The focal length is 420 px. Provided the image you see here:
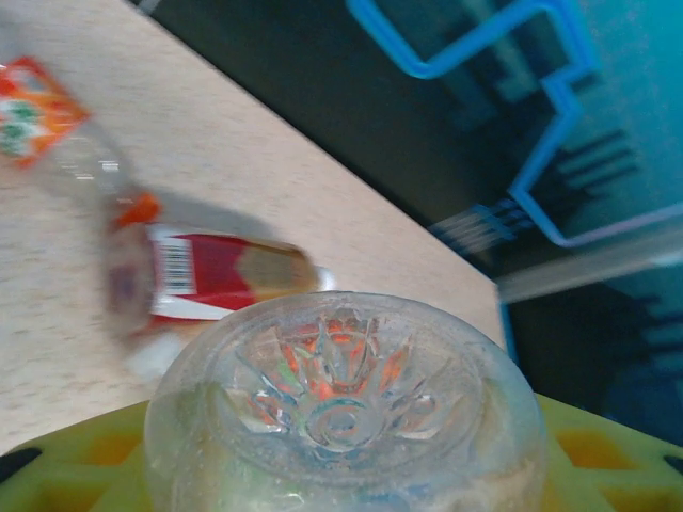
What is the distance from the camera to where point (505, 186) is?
604 mm

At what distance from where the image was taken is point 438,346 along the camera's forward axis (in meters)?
0.077

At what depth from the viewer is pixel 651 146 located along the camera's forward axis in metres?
0.534

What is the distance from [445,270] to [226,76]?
0.442m

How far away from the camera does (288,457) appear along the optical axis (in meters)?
0.061

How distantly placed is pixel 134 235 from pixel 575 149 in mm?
535

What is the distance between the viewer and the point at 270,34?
1.305 feet

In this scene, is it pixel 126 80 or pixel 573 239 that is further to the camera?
pixel 573 239

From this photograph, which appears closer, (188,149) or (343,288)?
(188,149)

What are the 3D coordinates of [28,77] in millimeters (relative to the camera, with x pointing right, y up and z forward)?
(-171, 97, 224)

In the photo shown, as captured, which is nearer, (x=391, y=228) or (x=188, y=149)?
(x=188, y=149)

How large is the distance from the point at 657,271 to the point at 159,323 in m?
0.806

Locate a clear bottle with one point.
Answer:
[342, 416]

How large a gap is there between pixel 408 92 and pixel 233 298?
12.44 inches

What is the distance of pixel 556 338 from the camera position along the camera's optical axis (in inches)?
30.99

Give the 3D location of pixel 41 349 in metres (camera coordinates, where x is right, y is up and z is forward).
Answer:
(-0.174, -0.054, 0.237)

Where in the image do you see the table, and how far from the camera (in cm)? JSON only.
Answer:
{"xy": [266, 160], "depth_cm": 43.9}

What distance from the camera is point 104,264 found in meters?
0.277

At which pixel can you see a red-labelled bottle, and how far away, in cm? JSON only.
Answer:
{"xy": [208, 280], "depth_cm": 26.1}

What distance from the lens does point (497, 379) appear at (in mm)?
71
